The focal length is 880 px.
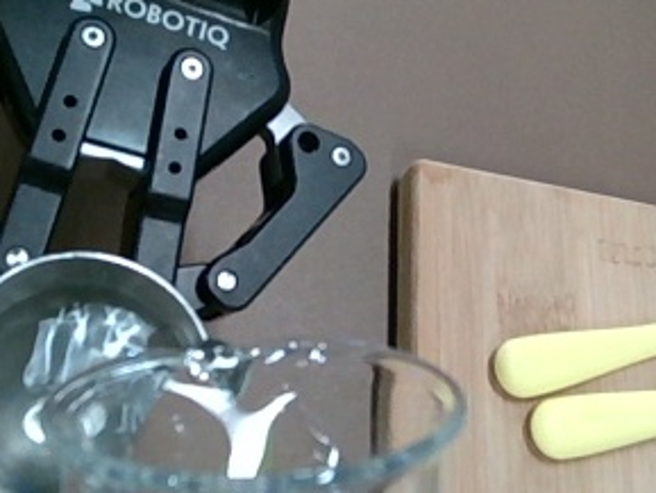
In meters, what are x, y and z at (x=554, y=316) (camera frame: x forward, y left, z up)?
(0.344, -0.089, -0.027)

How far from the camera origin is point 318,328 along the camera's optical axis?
0.330m

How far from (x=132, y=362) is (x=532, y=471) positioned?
20.7 cm

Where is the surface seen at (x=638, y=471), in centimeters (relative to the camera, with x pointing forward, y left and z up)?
(33.6, -11.9, -8.6)

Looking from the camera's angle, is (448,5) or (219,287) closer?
(219,287)

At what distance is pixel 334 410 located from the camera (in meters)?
0.172

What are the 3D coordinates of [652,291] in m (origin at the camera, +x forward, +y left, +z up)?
(0.365, -0.136, -0.019)

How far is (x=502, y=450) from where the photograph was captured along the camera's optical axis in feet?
1.045

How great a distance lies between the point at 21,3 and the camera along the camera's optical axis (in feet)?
0.616

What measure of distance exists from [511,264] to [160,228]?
0.192 m

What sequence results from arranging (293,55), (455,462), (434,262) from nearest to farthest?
(455,462) → (434,262) → (293,55)

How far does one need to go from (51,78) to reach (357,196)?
18.2cm

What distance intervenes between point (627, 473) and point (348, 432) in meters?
0.202

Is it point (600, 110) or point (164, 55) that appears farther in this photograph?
point (600, 110)

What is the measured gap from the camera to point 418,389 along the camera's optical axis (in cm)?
18.7

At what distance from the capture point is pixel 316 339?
1.093 feet

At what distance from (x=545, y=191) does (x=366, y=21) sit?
0.353 ft

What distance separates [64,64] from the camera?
185 mm

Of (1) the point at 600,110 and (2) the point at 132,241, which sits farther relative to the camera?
(1) the point at 600,110

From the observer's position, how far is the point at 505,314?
13.24 inches

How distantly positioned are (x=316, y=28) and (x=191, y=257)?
11.8 centimetres

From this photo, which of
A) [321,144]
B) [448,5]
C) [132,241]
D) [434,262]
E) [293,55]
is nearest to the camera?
[132,241]

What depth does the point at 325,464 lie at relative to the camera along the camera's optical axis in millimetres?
167
